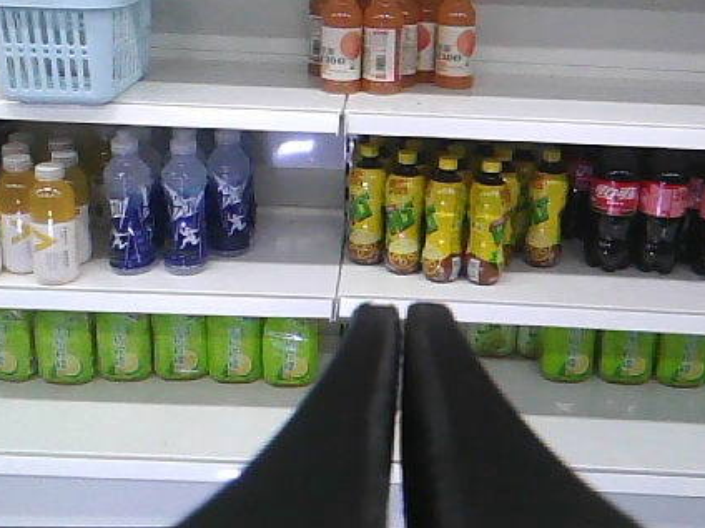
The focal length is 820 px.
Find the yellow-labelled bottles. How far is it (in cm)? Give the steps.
Location: (446, 213)
Endpoints: (441, 281), (449, 154)
Span in pixels = √((449 - 441)² + (281 - 154)²) = 127 px
True span ≈ 20.7 cm
Distance from the camera = focal length × true span / span in pixels = 820 × 20.7 / 127 = 133.7 cm
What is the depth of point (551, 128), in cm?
118.2
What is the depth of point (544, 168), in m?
1.358
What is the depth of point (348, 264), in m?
1.382
